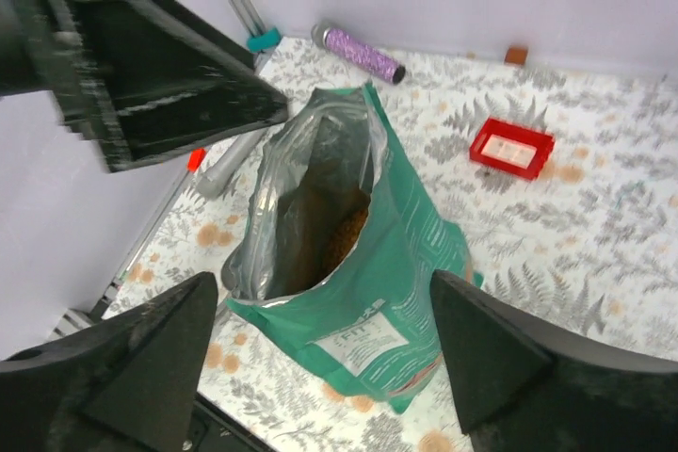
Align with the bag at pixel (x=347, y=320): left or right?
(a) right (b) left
(a)
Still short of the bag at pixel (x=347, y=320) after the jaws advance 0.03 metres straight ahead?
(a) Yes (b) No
(a)
